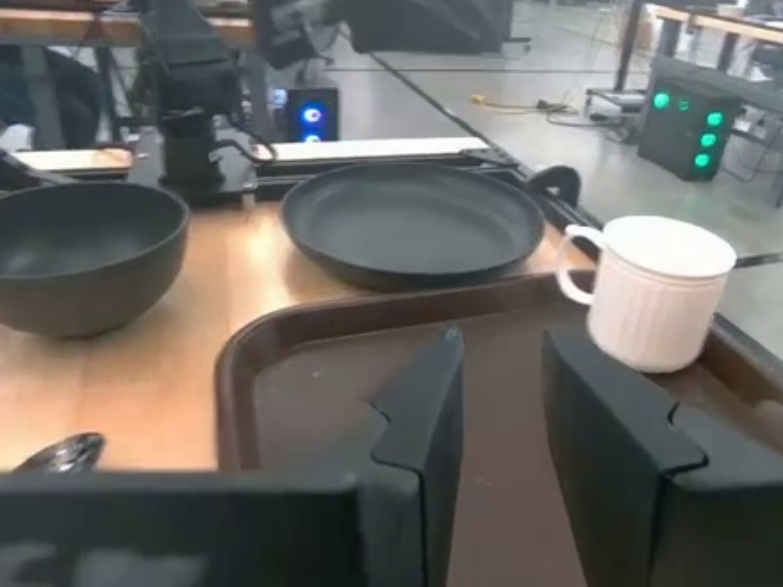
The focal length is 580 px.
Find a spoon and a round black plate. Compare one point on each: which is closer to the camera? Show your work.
Spoon: at (72, 455), depth ≈ 29.4 cm
Round black plate: at (402, 223), depth ≈ 59.6 cm
Comparison: 29.4 < 59.6
Closer: spoon
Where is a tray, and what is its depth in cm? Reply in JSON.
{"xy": [314, 355], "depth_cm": 40.3}
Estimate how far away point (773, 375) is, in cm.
39.2
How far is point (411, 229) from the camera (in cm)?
58.6
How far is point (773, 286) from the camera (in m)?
2.371
